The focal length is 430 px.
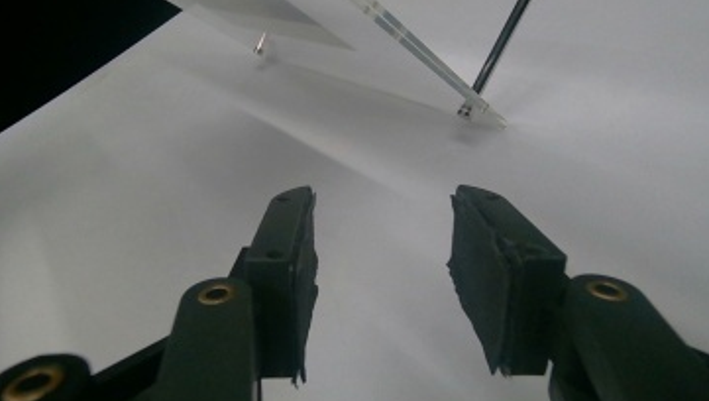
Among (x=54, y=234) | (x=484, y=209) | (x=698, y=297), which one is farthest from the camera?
(x=54, y=234)

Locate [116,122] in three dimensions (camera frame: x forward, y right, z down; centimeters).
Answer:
(38.9, -22.0, -7.2)

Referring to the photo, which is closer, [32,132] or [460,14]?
[460,14]

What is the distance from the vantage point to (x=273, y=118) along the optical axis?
0.295m

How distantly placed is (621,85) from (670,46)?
35 millimetres

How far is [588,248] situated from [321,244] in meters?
0.112

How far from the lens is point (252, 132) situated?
293 mm

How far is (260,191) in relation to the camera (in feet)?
0.811

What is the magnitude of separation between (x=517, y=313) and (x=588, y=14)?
0.244 metres

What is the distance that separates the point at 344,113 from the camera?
270 millimetres

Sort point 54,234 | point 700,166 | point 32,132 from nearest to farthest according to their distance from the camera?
point 700,166
point 54,234
point 32,132

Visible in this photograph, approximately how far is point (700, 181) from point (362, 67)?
0.673 ft

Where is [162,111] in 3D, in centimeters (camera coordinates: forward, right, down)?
(37.1, -17.0, -7.9)

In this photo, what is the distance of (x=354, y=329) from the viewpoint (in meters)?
0.169

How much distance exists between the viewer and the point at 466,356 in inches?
5.82

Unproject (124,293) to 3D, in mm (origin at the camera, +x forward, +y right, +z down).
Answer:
(230, -125, 51)

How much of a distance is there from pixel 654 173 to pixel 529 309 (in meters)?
0.133

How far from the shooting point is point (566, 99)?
0.691 feet

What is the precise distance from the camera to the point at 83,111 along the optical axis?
1.449ft

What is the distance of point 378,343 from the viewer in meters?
0.162

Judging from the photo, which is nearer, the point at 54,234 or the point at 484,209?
the point at 484,209

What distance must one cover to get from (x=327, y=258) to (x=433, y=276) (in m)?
0.051

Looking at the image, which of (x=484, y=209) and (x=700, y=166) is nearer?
(x=484, y=209)
